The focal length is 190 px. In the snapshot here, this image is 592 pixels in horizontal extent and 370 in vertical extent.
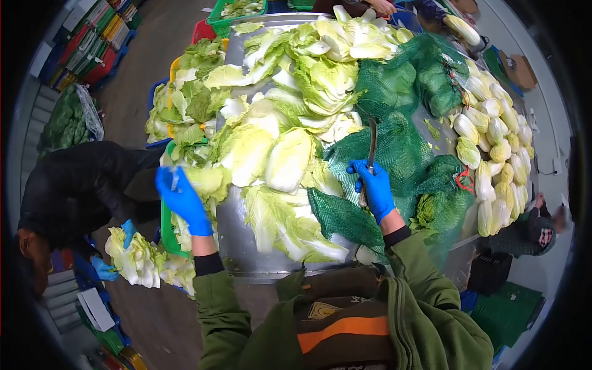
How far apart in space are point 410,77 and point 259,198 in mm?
754

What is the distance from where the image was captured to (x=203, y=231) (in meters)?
0.325

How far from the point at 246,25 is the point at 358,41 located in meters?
0.522

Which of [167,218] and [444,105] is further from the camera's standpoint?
[167,218]

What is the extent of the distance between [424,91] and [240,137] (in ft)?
2.464

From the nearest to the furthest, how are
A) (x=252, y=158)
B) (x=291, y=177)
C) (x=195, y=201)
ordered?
1. (x=195, y=201)
2. (x=291, y=177)
3. (x=252, y=158)

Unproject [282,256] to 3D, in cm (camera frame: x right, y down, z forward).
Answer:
(-3.9, 24.3, 56.1)

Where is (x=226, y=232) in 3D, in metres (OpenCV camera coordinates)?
(-0.228, 0.177, 0.584)

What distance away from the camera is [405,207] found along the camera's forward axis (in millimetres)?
564

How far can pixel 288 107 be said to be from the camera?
1.910 feet

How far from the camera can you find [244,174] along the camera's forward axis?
1.857 feet

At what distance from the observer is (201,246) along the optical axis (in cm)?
32.5

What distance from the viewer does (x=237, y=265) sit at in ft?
1.886

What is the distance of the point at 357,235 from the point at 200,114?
773mm

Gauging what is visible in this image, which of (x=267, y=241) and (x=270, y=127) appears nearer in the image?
(x=267, y=241)

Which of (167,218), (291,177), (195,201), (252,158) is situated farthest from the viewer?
(167,218)

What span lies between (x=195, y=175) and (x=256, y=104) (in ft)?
0.988

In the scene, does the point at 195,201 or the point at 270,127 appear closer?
the point at 195,201

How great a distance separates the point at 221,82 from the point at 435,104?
84.8 cm

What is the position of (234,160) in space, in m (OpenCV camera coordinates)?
(-0.185, -0.059, 0.564)

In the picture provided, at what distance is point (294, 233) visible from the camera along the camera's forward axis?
0.559 m

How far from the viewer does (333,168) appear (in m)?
0.600

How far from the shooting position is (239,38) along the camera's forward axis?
64.5cm
